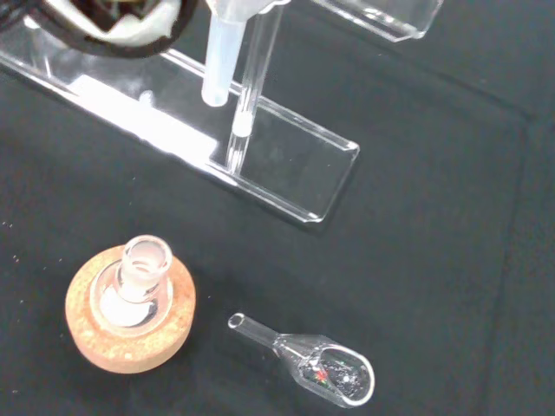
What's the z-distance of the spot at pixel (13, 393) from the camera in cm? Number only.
32.2

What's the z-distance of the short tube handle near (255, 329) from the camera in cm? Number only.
37.7

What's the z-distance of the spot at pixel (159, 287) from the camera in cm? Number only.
34.3

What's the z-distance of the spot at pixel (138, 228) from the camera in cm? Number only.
39.8

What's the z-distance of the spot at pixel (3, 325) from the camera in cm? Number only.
34.1

